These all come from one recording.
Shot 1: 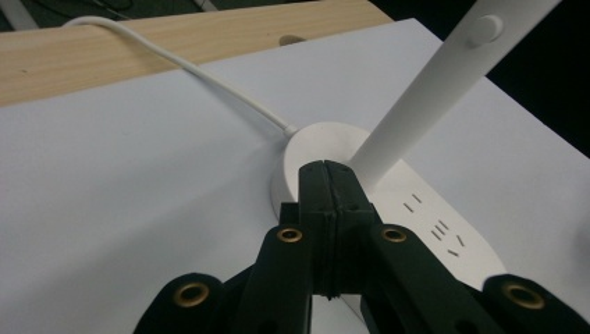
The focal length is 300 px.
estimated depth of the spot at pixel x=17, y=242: 142 mm.
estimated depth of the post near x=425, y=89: 134 mm.
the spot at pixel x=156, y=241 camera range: 163 mm.
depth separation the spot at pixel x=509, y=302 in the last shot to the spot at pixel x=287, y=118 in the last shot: 199 mm.
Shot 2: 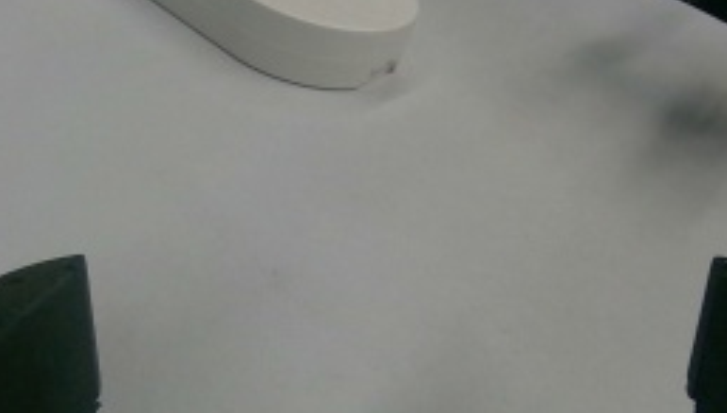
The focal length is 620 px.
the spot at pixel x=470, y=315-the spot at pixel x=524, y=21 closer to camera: The spot at pixel x=470, y=315.
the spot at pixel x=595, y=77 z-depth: 378 mm.
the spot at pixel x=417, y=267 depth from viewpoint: 217 mm.
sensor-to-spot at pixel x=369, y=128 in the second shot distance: 267 mm.
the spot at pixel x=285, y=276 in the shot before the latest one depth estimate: 57 mm.
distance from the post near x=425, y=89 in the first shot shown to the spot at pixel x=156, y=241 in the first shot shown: 156 mm.
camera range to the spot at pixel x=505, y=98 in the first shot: 429 mm.
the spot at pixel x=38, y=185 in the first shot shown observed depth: 159 mm.
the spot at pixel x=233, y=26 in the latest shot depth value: 264 mm.
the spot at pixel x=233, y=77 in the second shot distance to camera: 264 mm.
